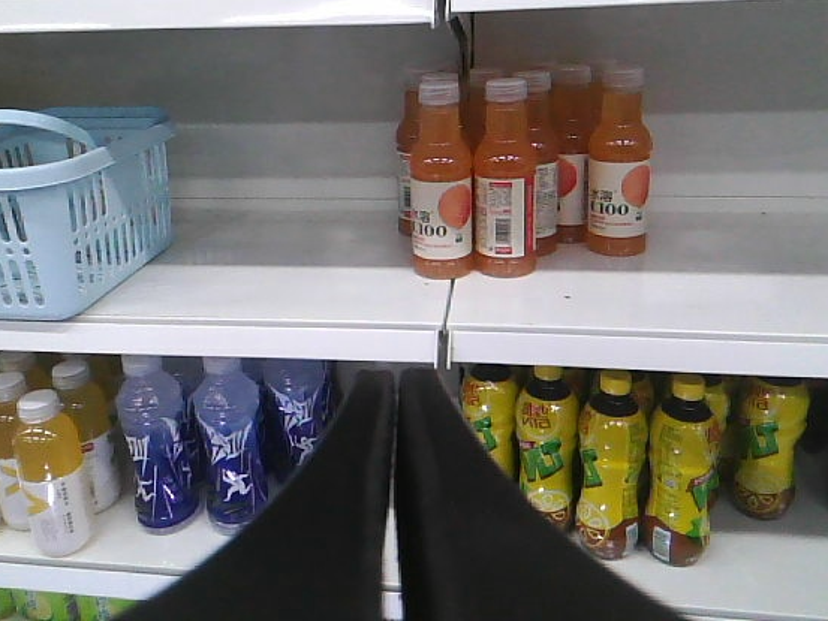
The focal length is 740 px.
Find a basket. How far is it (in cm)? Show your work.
Location: (44, 208)
Edges: (46, 111), (46, 319)
Apparent span = 319 − 111 = 208 px
Actual span ≈ 19.3 cm
Distance from the camera = focal length × actual span / apparent span = 740 × 19.3 / 208 = 68.7 cm
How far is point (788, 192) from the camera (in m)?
0.897
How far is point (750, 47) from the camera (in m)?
0.860
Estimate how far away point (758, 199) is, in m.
0.906
